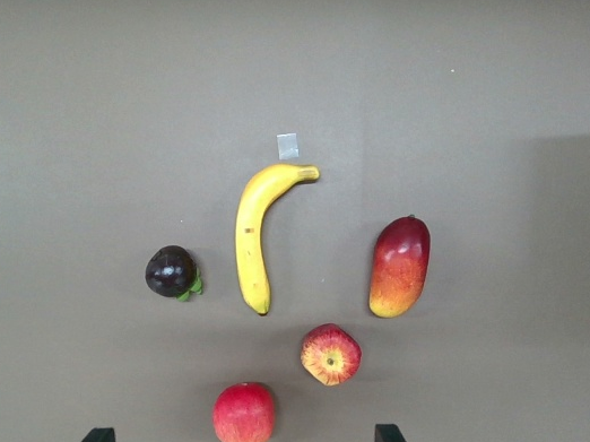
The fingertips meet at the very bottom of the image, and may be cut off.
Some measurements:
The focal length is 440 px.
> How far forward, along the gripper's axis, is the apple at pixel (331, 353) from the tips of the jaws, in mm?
334mm
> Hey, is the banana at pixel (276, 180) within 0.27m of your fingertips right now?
no
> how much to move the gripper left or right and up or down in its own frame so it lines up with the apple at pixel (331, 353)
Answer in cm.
right 7.4cm, down 6.2cm
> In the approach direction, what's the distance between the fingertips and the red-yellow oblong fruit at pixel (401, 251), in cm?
33.4cm
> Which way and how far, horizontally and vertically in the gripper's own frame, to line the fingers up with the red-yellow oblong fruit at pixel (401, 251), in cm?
right 15.1cm, up 5.5cm
